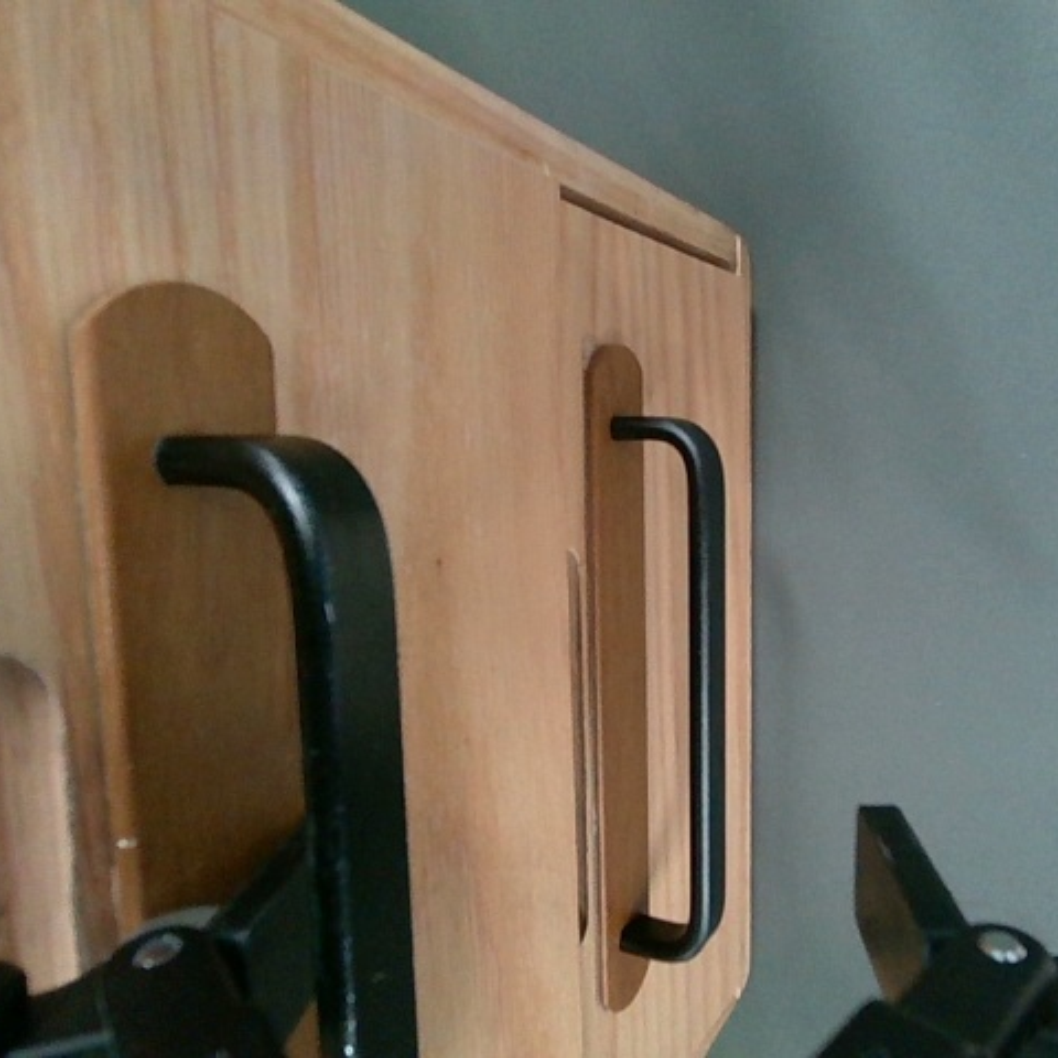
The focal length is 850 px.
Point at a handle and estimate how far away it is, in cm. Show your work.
Pixel: (318, 501)
Endpoints: (253, 438), (414, 998)
Apparent size = sqrt((414 - 253)**2 + (998 - 438)**2) = 583 px
Actual size ~ 8.7 cm
Depth = focal length * actual size / apparent size = 850 * 8.7 / 583 = 12.7 cm
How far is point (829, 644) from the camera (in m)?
0.373
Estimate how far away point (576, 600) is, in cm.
24.4
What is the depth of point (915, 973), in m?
0.097
